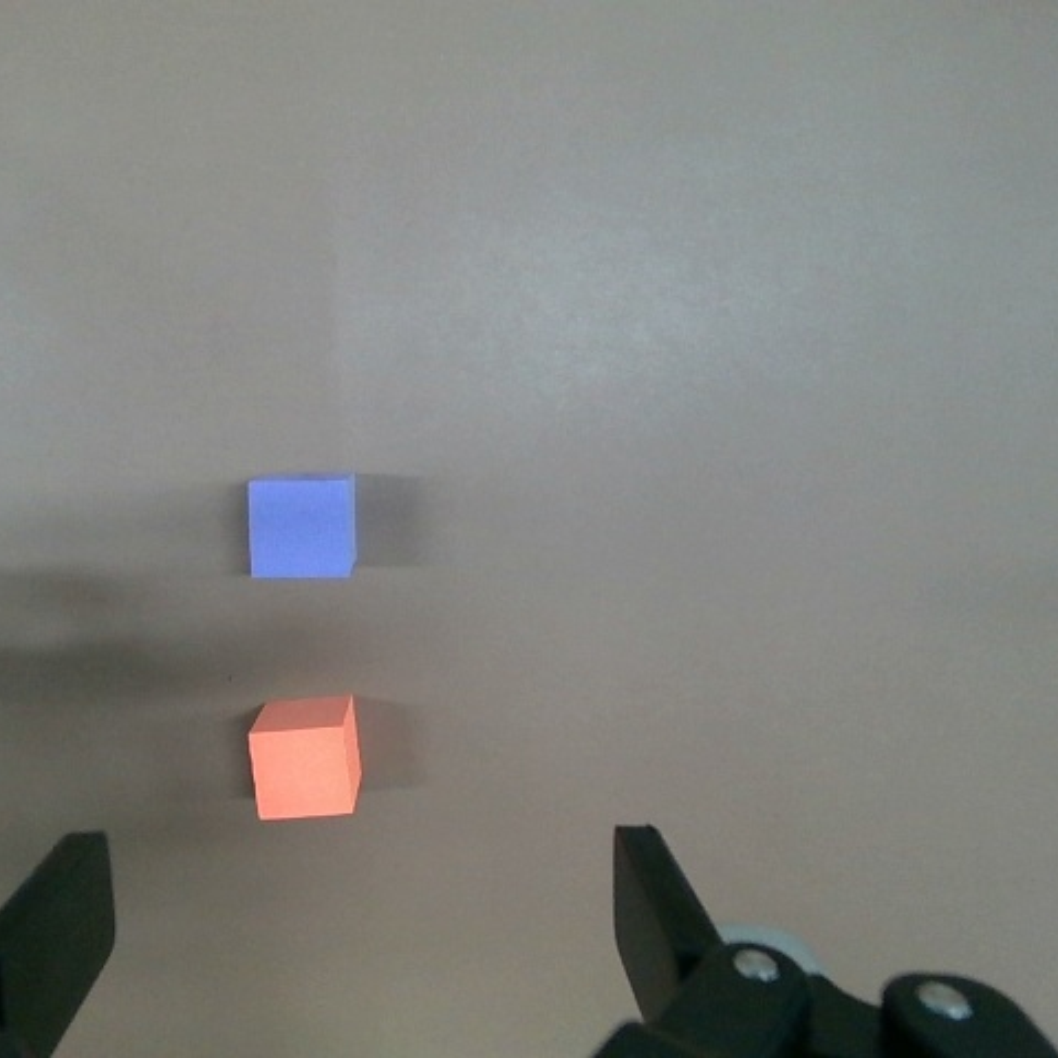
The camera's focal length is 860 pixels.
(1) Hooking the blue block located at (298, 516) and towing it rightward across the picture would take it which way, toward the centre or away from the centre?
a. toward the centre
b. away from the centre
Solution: a.
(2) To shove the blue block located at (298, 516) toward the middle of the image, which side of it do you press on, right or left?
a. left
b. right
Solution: a.
